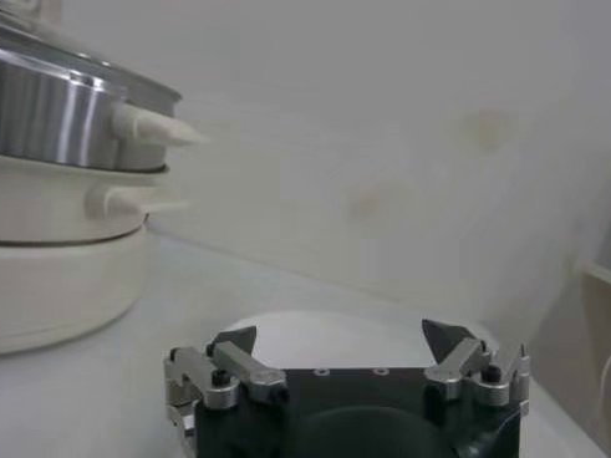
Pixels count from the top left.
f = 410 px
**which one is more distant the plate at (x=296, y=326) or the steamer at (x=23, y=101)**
plate

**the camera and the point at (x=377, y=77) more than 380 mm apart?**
Yep

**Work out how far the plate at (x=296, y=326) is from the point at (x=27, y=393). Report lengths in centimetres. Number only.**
24.6

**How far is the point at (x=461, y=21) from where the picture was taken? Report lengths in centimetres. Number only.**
63.1

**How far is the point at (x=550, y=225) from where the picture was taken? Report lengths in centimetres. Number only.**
67.9

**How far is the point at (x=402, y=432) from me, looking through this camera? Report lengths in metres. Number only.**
0.124

